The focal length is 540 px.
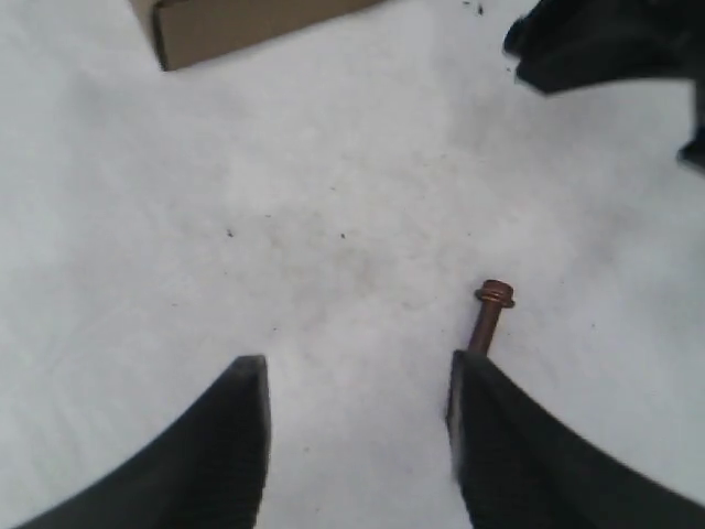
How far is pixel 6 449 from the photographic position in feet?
0.682

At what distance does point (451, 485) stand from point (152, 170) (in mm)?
198

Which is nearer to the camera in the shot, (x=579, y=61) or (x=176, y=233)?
(x=579, y=61)

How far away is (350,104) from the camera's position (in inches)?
11.32

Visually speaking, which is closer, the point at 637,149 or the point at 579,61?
the point at 579,61

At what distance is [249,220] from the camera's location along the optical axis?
0.841 ft

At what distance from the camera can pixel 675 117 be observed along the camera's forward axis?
1.125 feet

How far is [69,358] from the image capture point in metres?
0.222

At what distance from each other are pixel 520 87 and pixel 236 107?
6.51 inches

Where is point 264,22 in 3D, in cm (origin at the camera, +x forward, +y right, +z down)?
(28.1, -4.5, -11.2)

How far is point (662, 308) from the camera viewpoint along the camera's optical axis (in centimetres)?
30.1

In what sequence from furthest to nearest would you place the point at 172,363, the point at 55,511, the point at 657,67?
the point at 172,363, the point at 657,67, the point at 55,511

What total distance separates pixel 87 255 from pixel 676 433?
29.9 cm

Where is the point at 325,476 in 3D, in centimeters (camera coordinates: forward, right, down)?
(23.5, -1.2, 10.1)

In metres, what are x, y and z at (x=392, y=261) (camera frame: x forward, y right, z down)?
(0.269, 0.020, 0.010)

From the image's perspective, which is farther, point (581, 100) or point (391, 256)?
point (581, 100)

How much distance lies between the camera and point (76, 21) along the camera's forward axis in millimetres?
265

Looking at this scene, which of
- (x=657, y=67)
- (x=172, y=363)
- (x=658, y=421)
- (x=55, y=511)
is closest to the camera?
(x=55, y=511)

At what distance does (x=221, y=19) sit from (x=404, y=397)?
20.0cm

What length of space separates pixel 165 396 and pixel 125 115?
0.427 feet

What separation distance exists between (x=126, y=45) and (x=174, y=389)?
0.166 m

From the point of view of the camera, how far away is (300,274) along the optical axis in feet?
0.838

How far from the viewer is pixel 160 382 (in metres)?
0.228
